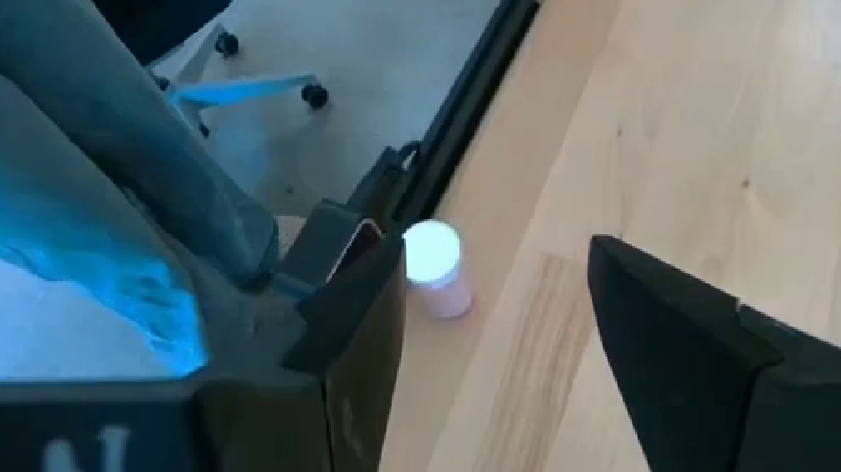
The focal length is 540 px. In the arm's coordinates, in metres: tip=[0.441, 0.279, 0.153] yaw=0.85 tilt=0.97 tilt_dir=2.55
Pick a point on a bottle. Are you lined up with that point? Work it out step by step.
Bottle: pixel (434, 271)
Going straight down, the gripper lands at: (539, 404)
Gap right in the image ≈ -0.035 m
Gap up in the image ≈ 0.038 m
Image right, in the arm's axes = (cos(yaw), sin(yaw)) = (cos(0.85), sin(0.85)) = (0.660, 0.751)
Image up, in the arm's axes = (-sin(yaw), cos(yaw)) = (-0.751, 0.660)
Move = gap right × image right + gap up × image up = -0.035 × (0.660, 0.751) + 0.038 × (-0.751, 0.660) = (-0.052, -0.001) m
Goal = tip + move = (0.441, 0.279) + (-0.052, -0.001) = (0.389, 0.278) m
Length of the move = √((-0.052)² + (-0.001)²) = 0.052 m
Lined up (within 0.02 m)? 0.052 ≥ 0.02, so no
